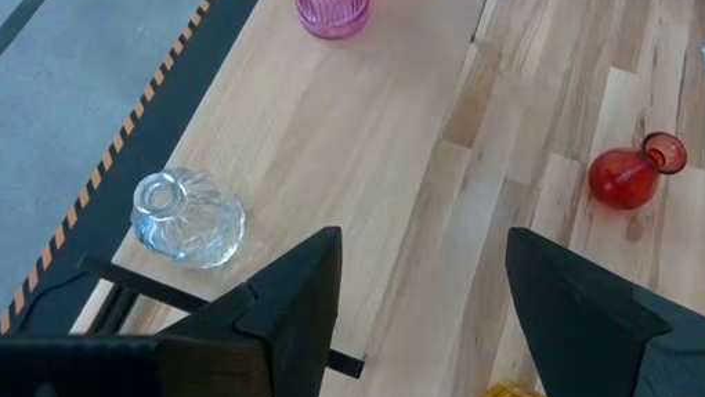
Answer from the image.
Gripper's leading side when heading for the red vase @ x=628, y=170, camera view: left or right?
right

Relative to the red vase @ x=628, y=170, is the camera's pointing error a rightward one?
no

